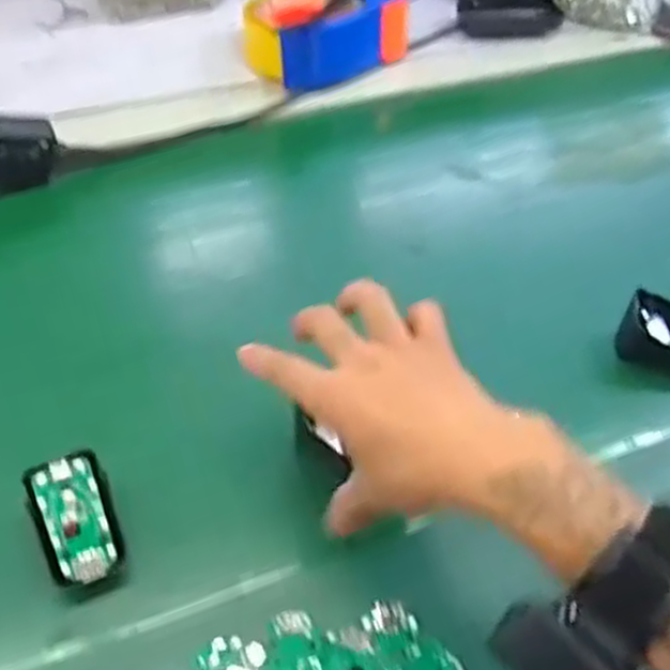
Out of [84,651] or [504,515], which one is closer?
[504,515]

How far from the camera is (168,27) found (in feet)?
2.71

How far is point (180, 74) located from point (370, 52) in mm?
192

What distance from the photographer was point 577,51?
881 mm

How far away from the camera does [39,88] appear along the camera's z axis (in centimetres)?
78.9

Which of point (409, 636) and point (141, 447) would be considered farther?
point (141, 447)

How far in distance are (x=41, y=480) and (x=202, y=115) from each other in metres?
0.38

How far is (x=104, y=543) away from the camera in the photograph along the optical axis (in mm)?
474

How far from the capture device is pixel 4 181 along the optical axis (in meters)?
0.65

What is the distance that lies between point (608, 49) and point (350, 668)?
69.7cm

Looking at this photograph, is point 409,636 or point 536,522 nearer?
point 536,522

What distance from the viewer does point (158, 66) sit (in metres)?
0.82

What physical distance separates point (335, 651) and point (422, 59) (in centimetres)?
57.2

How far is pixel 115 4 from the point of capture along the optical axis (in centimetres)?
84.9

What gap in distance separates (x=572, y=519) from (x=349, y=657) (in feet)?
0.48

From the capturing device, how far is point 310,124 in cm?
83.4

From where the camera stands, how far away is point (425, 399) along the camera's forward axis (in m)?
0.41

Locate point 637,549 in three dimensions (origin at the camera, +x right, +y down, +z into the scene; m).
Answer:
(0.125, 0.088, 0.361)

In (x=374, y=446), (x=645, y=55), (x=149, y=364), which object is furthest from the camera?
(x=149, y=364)

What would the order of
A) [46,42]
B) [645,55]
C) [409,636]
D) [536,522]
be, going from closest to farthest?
[536,522] < [409,636] < [46,42] < [645,55]

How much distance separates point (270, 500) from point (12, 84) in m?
0.56

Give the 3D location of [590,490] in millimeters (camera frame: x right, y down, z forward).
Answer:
(112, 67, 380)

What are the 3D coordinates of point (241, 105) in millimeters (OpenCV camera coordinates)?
(-84, -206, 746)
